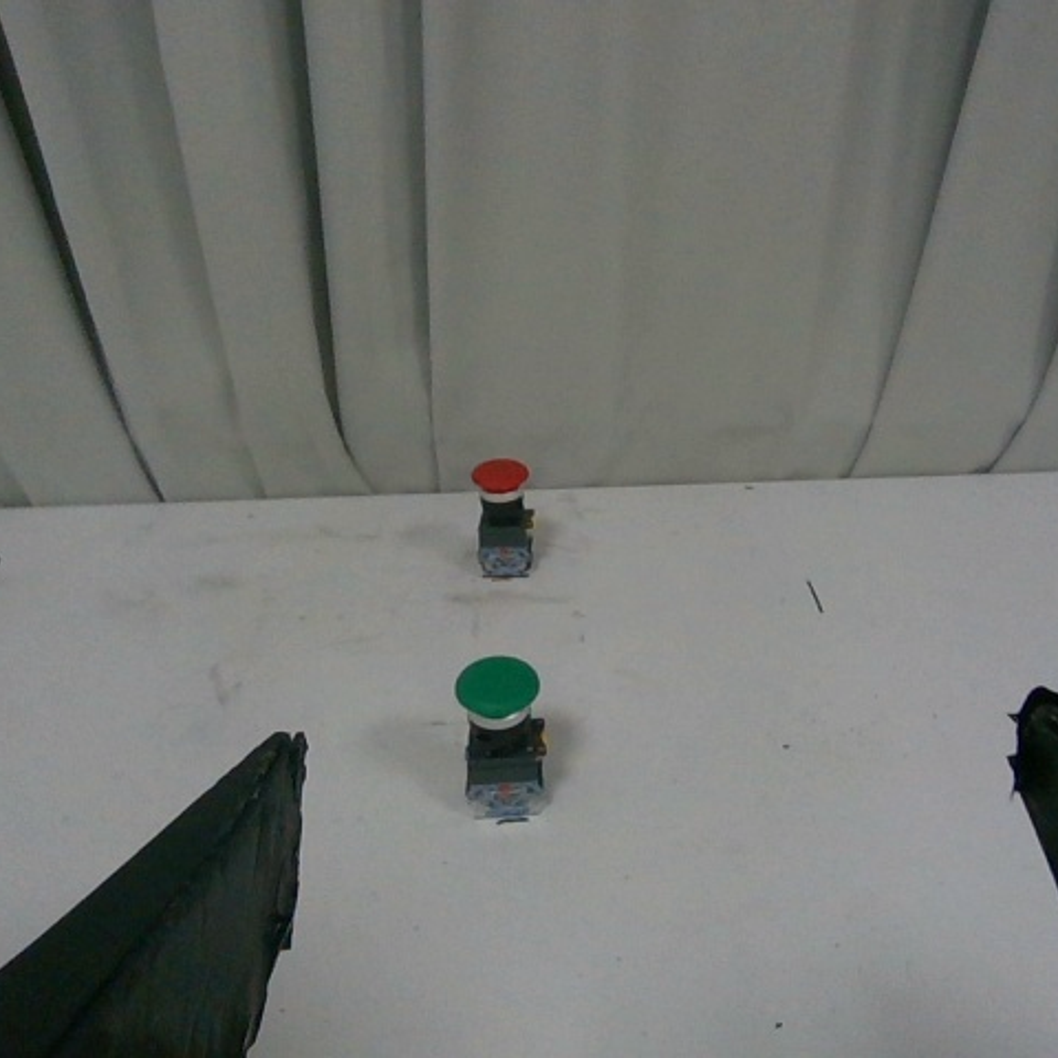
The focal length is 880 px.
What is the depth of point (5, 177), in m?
0.564
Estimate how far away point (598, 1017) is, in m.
0.338
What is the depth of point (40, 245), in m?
0.591
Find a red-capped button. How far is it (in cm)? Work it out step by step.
Pixel: (497, 474)
Edge pixels: (472, 476), (527, 476)
Size in the image = 527 − 472 = 55 px
Actual size ≈ 3.6 cm
Depth = focal length × actual size ÷ size in the image = 880 × 3.6 ÷ 55 = 57.6 cm
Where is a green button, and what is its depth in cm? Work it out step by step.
Pixel: (497, 688)
Edge pixels: (455, 688), (538, 688)
Size in the image = 538 − 455 = 83 px
Actual size ≈ 3.7 cm
Depth = focal length × actual size ÷ size in the image = 880 × 3.7 ÷ 83 = 39.2 cm
